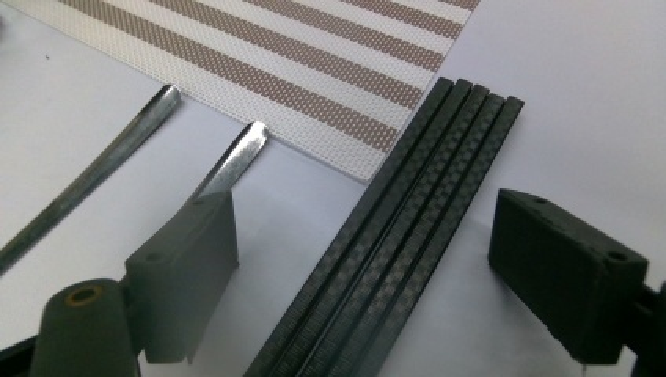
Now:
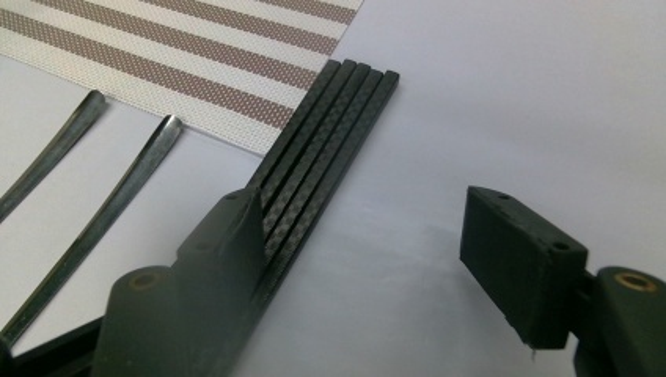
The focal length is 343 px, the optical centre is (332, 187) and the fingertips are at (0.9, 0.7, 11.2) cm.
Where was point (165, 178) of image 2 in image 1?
[247, 195]
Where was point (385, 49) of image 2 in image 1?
[502, 72]
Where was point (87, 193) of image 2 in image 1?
[154, 203]
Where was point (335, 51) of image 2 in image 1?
[441, 67]
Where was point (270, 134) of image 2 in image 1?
[371, 156]
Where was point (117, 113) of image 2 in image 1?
[192, 113]
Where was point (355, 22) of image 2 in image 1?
[462, 37]
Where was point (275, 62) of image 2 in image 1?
[373, 73]
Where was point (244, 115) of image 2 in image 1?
[339, 130]
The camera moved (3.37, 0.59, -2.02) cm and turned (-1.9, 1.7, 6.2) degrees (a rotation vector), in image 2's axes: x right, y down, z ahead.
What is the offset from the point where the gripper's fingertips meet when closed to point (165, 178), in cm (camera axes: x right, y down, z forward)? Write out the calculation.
Match in image 1: (247, 195)
Lens distortion: small
Without the rotation = (247, 195) rotated by (1.9, -1.7, -6.2) degrees = (237, 193)
Parallax in x = 237 - 165 = 72 px
Pixels from centre = 237 - 332 = -95 px
Depth = (focal length * move right - pixels from centre * move ahead) / parallax = (343 * 3.37 - (-95) * (-2.02)) / 72 = (1155.91 - 191.9) / 72 = 964.01 / 72 = 13.4 cm
Right of the camera = (x - centre x) * depth / focal length = (165 - 332) * 13.4 / 343 = -6.5 cm
Down from the camera = (y - centre y) * depth / focal length = (178 - 187) * 13.4 / 343 = -0.4 cm
From the fingertips = (right, down, depth) - fingertips = (-6.5, -0.4, 13.4) - (0.9, 0.7, 11.2) = (-7.4, -1.1, 2.2) cm
Would closing now pinch that exact spot? no
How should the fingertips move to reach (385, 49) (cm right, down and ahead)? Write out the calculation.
Match in image 1: (502, 72)
Lens distortion: small
Without the rotation = (502, 72) rotated by (1.9, -1.7, -6.2) degrees = (478, 44)
Parallax in x = 478 - 385 = 93 px
Pixels from centre = 478 - 332 = 146 px
Depth = (focal length * move right - pixels from centre * move ahead) / parallax = (343 * 3.37 - 146 * (-2.02)) / 93 = (1155.91 - (-294.92)) / 93 = 1450.83 / 93 = 15.6 cm
Right of the camera = (x - centre x) * depth / focal length = (385 - 332) * 15.6 / 343 = 2.4 cm
Down from the camera = (y - centre y) * depth / focal length = (49 - 187) * 15.6 / 343 = -6.3 cm
From the fingertips = (right, down, depth) - fingertips = (2.4, -6.3, 15.6) - (0.9, 0.7, 11.2) = (1.5, -7.0, 4.4) cm
Would closing now pinch that exact spot? no
